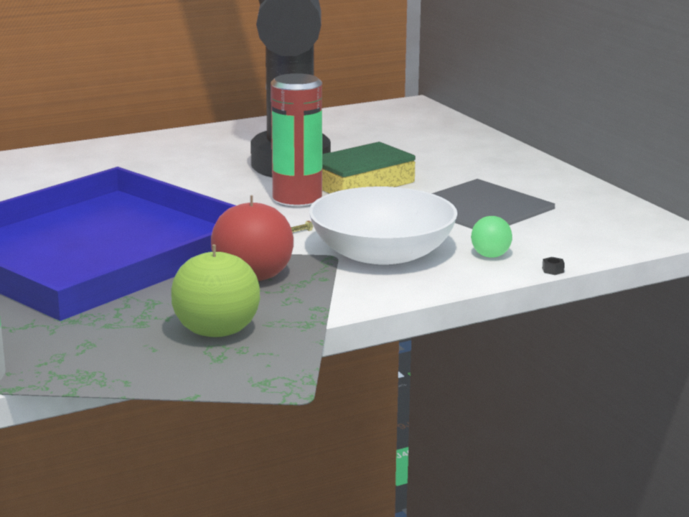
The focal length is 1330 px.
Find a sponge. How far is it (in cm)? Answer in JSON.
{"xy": [367, 167], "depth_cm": 144.0}
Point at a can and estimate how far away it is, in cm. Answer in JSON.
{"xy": [296, 139], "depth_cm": 137.9}
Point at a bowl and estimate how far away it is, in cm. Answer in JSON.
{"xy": [382, 221], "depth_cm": 133.7}
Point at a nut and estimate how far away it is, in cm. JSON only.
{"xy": [553, 266], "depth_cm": 124.4}
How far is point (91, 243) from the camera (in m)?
1.303
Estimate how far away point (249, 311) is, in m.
1.097
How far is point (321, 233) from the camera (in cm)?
124.9
